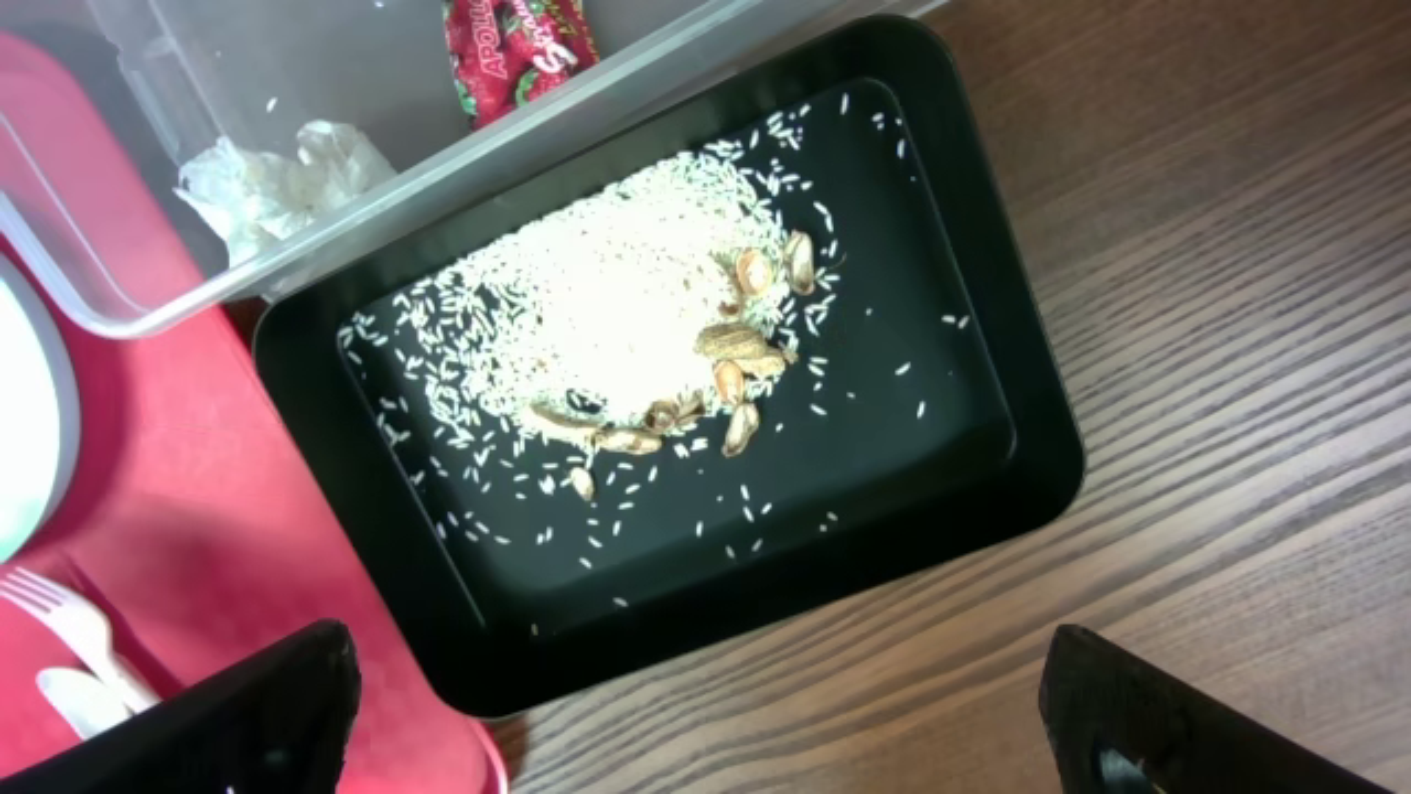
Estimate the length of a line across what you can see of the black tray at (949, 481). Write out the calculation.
Actual span ≈ 27.2 cm
Edge pixels: (352, 535), (1013, 246)
Span in pixels = √((1013 - 352)² + (535 - 246)²) = 721 px
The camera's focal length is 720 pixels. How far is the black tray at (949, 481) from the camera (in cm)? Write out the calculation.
Distance from the camera = focal length × actual span / span in pixels = 720 × 27.2 / 721 = 27.2 cm
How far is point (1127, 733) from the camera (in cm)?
7.6
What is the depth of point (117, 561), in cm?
33.2
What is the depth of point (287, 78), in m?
0.277
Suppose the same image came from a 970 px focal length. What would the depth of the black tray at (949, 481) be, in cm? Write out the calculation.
Distance from the camera = focal length × actual span / span in pixels = 970 × 27.2 / 721 = 36.6 cm
